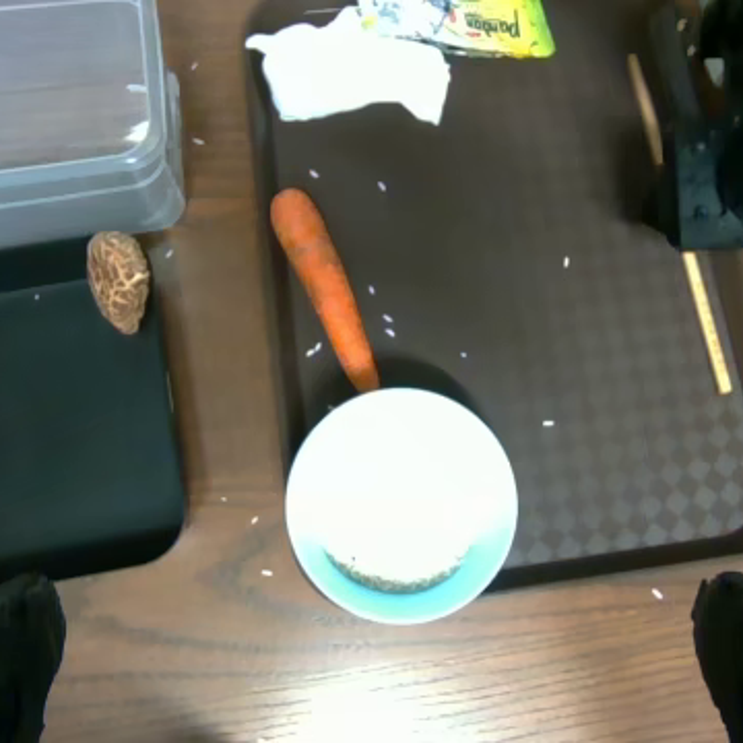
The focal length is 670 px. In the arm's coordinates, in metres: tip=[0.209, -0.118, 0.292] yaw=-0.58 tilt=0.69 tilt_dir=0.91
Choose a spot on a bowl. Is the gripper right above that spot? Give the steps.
Bowl: pixel (403, 461)
Where the gripper would land: (341, 549)
Gap right in the image ≈ 0.033 m
Gap up in the image ≈ 0.049 m
Image right, in the arm's axes = (cos(yaw), sin(yaw)) = (cos(-0.58), sin(-0.58)) = (0.836, -0.548)
Image up, in the arm's axes = (-sin(yaw), cos(yaw)) = (0.548, 0.836)
Move = gap right · image right + gap up · image up = 0.033 · (0.836, -0.548) + 0.049 · (0.548, 0.836) = (0.054, 0.023) m
Goal = tip + move = (0.209, -0.118) + (0.054, 0.023) = (0.263, -0.095) m
Distance to move = √(0.054² + 0.023²) = 0.059 m
Lined up (within 0.02 m)? 0.059 ≥ 0.02, so no
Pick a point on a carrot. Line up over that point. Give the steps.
Carrot: pixel (298, 219)
Where the gripper would land: (341, 549)
Gap right in the image ≈ -0.031 m
Gap up in the image ≈ 0.190 m
Image right, in the arm's axes = (cos(yaw), sin(yaw)) = (cos(-0.58), sin(-0.58)) = (0.836, -0.548)
Image up, in the arm's axes = (-sin(yaw), cos(yaw)) = (0.548, 0.836)
Move = gap right · image right + gap up · image up = -0.031 · (0.836, -0.548) + 0.190 · (0.548, 0.836) = (0.078, 0.176) m
Goal = tip + move = (0.209, -0.118) + (0.078, 0.176) = (0.287, 0.058) m
Distance to move = √(0.078² + 0.176²) = 0.193 m
Lined up before the move (within 0.02 m)? 0.193 ≥ 0.02, so no
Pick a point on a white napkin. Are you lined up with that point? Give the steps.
White napkin: pixel (339, 69)
Where the gripper would land: (341, 549)
Gap right in the image ≈ -0.010 m
Gap up in the image ≈ 0.302 m
Image right, in the arm's axes = (cos(yaw), sin(yaw)) = (cos(-0.58), sin(-0.58)) = (0.836, -0.548)
Image up, in the arm's axes = (-sin(yaw), cos(yaw)) = (0.548, 0.836)
Move = gap right · image right + gap up · image up = -0.010 · (0.836, -0.548) + 0.302 · (0.548, 0.836) = (0.157, 0.258) m
Goal = tip + move = (0.209, -0.118) + (0.157, 0.258) = (0.366, 0.140) m
Distance to move = √(0.157² + 0.258²) = 0.302 m
Lined up (within 0.02 m)? 0.302 ≥ 0.02, so no
